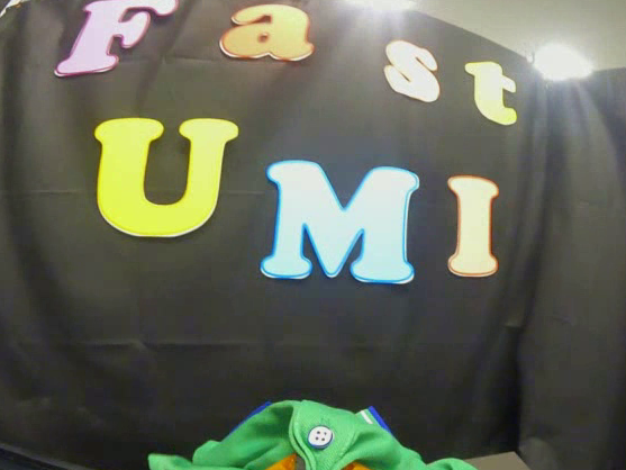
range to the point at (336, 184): 83.9 centimeters
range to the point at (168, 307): 75.3 centimeters
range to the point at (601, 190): 76.5 centimeters
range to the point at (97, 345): 69.2 centimeters
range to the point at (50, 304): 65.4 centimeters
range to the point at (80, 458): 62.5 centimeters
